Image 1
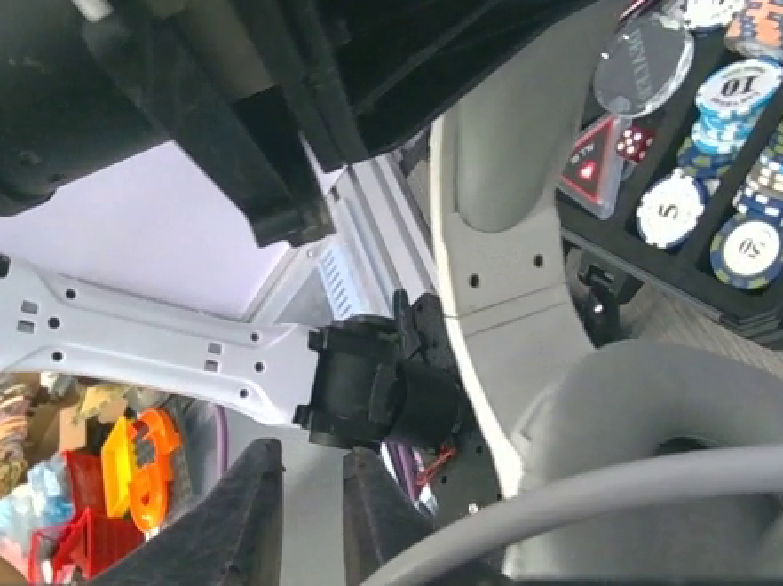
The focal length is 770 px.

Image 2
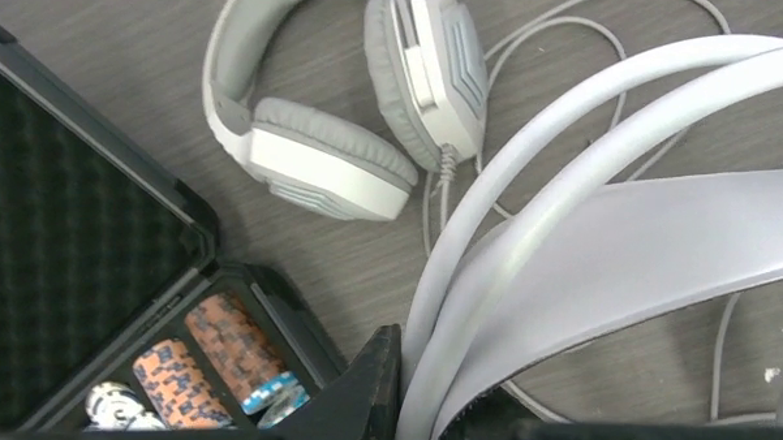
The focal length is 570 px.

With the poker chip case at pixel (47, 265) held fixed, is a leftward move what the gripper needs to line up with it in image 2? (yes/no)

yes

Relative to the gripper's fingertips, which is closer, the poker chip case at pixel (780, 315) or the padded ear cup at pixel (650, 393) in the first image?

the padded ear cup

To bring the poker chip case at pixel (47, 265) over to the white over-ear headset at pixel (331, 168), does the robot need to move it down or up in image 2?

up

